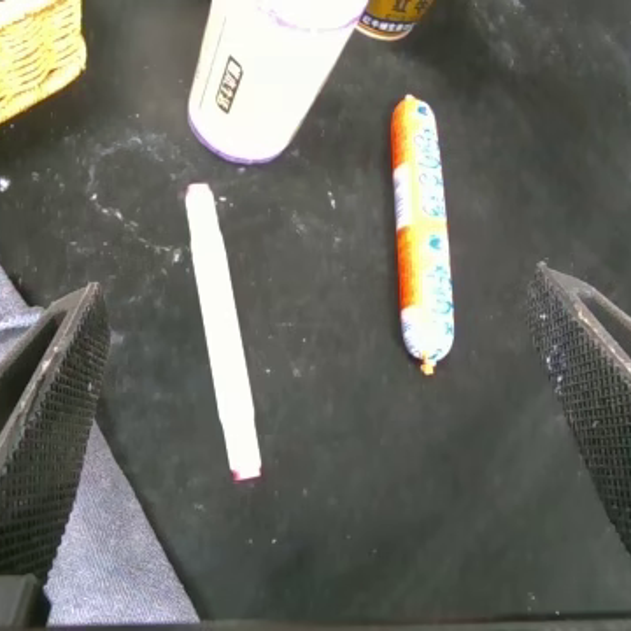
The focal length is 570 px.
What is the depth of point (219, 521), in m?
0.26
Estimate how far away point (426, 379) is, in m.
0.32
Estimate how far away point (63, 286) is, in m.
0.27
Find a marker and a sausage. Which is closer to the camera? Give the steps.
Marker: at (218, 333), depth ≈ 28.1 cm
Sausage: at (421, 228), depth ≈ 31.8 cm
Comparison: 28.1 < 31.8
Closer to the camera: marker
